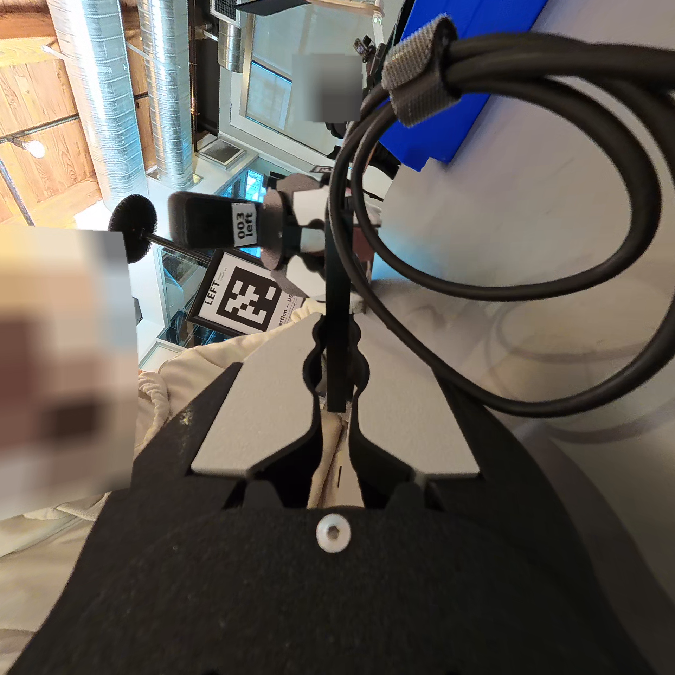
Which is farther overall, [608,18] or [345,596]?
[608,18]

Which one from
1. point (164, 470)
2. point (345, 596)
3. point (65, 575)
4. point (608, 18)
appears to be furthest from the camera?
point (65, 575)

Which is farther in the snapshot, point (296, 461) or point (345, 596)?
point (296, 461)

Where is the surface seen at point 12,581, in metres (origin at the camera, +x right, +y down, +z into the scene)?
(-0.336, 0.252, 0.292)

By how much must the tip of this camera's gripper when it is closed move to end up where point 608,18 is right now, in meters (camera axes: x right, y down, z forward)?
(0.151, -0.168, 0.014)

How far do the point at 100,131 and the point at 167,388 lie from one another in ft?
10.163

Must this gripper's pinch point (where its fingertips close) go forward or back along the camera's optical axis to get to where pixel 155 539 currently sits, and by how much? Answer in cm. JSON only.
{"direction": "back", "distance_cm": 9.2}

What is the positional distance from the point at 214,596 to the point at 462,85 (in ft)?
0.342

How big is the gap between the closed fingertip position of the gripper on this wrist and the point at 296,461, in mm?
85

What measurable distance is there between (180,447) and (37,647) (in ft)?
0.108

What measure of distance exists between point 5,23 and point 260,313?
9.861 feet

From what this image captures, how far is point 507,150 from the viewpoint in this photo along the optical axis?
21.0 centimetres

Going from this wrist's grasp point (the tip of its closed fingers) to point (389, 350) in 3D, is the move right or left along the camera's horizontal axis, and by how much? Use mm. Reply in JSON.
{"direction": "right", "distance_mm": 19}

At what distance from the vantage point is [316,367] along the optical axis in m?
0.103

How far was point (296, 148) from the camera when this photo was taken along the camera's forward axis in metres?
4.616

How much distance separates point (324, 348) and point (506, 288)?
72 mm

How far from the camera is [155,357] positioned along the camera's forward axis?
3.583 m

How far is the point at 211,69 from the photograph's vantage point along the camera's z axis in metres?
3.752

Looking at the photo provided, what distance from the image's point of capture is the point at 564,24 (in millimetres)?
200

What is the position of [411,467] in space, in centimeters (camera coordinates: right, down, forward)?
(1.7, 2.9, 6.4)

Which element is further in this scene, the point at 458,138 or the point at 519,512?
the point at 458,138

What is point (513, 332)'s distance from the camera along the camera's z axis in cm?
13.9

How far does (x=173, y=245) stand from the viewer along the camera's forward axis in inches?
66.56

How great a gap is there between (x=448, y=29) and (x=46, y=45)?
3.474m

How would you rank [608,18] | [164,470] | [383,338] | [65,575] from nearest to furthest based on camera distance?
[164,470] < [383,338] < [608,18] < [65,575]

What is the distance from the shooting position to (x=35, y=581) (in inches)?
11.65

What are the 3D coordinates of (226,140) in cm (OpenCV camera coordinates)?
(-172.1, -305.7, 439.3)
